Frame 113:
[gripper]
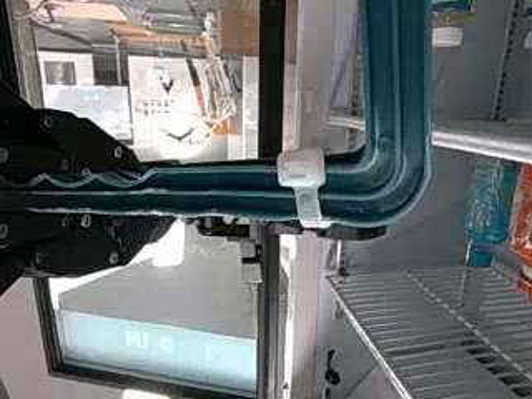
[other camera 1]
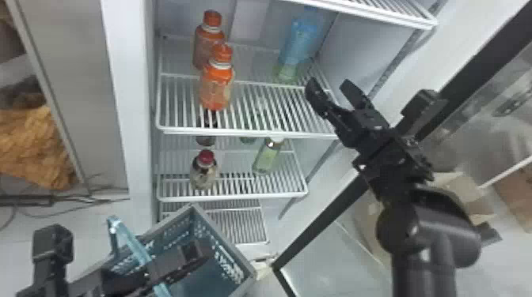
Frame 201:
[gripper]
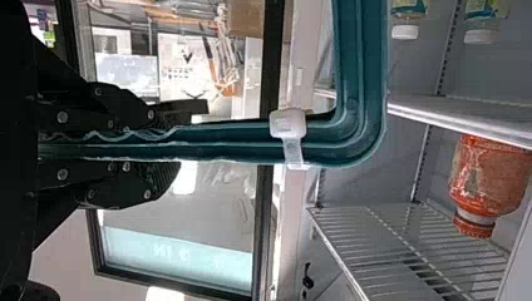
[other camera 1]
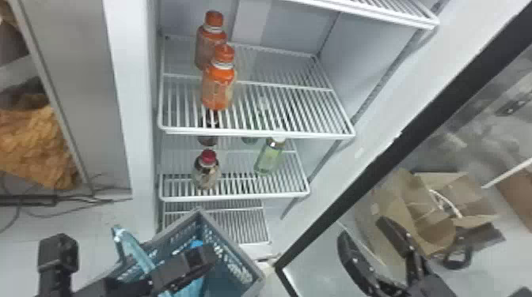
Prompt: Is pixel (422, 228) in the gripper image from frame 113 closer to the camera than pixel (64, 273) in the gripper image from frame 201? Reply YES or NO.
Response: YES

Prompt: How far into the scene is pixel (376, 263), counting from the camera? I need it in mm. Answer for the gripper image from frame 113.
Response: 677

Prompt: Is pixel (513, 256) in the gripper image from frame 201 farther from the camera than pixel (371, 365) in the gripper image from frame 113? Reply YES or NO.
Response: NO

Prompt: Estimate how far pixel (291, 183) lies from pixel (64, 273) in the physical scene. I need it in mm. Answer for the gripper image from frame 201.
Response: 1592

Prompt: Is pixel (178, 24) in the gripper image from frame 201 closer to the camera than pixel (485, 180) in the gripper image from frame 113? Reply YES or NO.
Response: NO

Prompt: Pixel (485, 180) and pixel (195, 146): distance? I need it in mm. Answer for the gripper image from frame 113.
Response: 468

